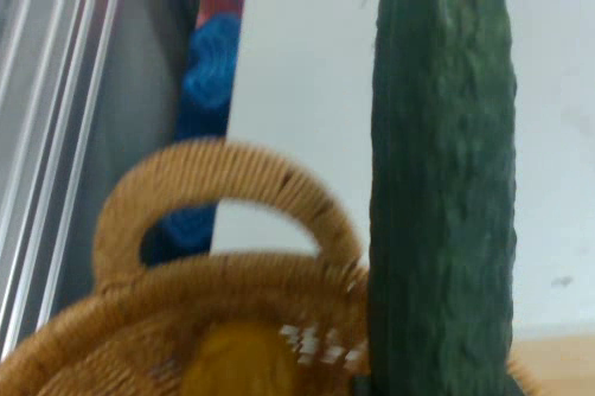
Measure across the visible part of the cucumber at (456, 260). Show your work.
Physical span ≈ 3.0 cm
Edge pixels: (370, 260), (513, 261)
Span in the image = √((513 - 370)² + (261 - 260)²) = 143 px
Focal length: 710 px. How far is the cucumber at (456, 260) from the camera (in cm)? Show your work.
Distance from the camera = focal length · physical span / span in the image = 710 · 3.0 / 143 = 14.9 cm
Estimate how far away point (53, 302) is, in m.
0.511
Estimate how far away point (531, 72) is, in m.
0.422
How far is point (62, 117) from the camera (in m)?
0.547
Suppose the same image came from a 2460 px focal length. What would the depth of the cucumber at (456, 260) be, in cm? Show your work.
Distance from the camera = focal length · physical span / span in the image = 2460 · 3.0 / 143 = 51.6 cm
